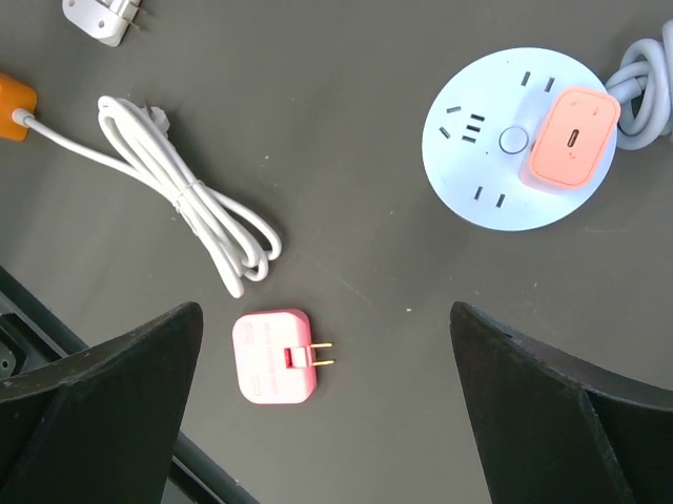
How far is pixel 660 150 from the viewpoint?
0.757 feet

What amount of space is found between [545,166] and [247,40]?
0.756ft

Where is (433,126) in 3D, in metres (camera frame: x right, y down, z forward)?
(0.057, -0.075, 0.239)

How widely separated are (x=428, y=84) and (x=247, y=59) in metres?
0.14

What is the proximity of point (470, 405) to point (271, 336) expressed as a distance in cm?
18.4

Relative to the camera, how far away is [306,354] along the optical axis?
11.22 inches

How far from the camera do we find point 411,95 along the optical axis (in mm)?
269

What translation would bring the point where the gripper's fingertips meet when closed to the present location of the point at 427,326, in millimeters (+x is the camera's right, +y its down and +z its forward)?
(64, 27, 124)

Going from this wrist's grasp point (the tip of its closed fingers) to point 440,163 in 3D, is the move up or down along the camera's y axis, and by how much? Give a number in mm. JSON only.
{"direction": "up", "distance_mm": 74}

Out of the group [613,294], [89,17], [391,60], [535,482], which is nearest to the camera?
[535,482]

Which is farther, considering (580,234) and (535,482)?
(580,234)

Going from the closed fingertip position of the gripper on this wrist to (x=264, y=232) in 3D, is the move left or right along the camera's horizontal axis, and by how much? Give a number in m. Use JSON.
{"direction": "left", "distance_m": 0.046}

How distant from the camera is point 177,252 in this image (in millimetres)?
327

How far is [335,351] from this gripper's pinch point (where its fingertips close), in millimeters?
151

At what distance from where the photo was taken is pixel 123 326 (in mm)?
346

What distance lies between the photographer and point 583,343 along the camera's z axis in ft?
0.81

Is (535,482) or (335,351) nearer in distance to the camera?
(535,482)

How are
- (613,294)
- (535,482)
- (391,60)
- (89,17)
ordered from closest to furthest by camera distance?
1. (535,482)
2. (613,294)
3. (391,60)
4. (89,17)

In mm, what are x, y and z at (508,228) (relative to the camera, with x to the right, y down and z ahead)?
(96, -15, 230)

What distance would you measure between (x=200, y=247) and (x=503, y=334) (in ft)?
0.86

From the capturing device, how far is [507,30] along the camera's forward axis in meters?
0.25

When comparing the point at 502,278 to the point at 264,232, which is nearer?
the point at 502,278

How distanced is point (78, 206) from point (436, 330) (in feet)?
1.04

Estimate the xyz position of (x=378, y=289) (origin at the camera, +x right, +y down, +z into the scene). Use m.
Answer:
(0.028, 0.023, 0.282)

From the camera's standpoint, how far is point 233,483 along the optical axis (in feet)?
1.07

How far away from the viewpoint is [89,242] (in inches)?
13.88

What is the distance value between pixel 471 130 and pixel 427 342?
136 millimetres
